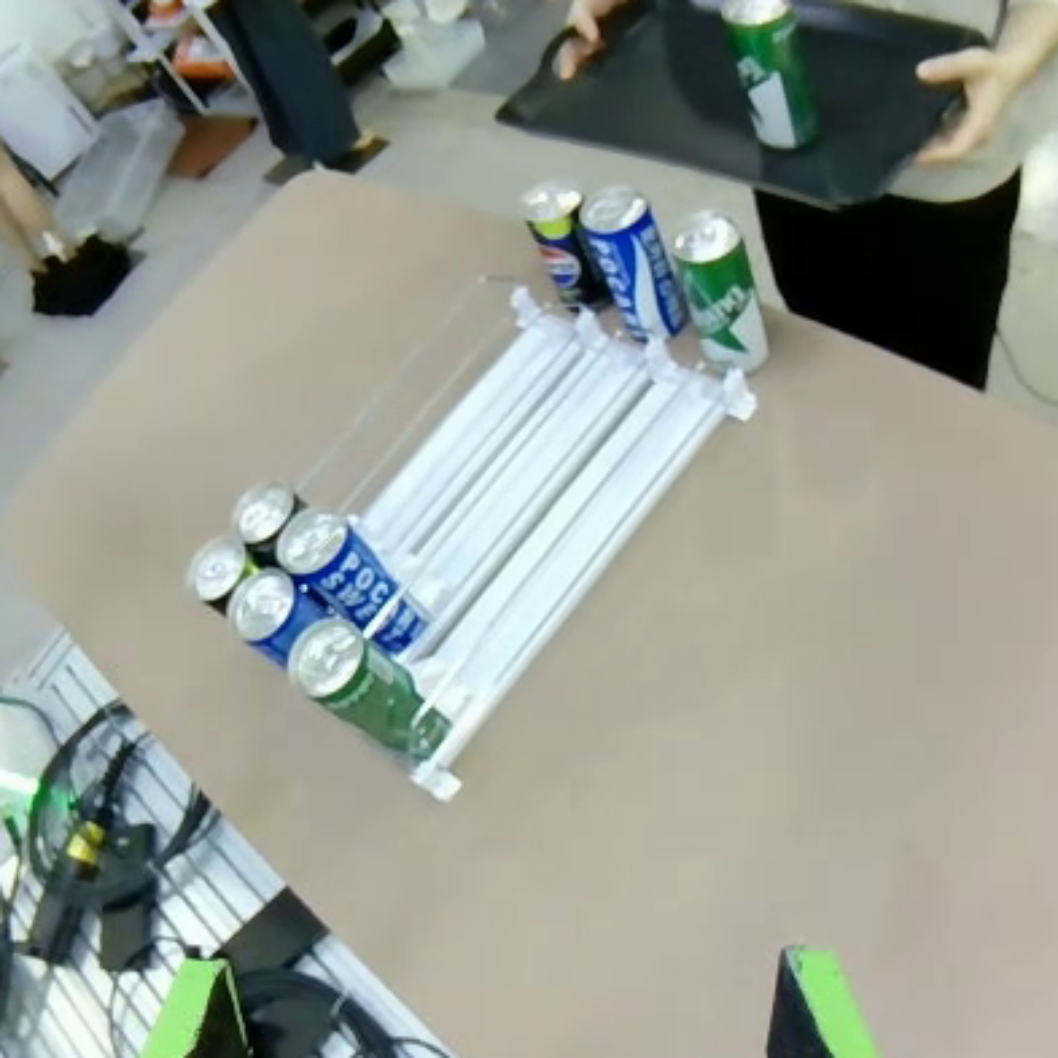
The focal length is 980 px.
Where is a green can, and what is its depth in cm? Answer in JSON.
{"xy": [340, 668], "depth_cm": 58.1}
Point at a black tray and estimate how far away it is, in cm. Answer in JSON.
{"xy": [895, 111], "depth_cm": 59.2}
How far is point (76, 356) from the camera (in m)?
2.760
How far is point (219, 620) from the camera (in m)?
0.834
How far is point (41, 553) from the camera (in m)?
0.976
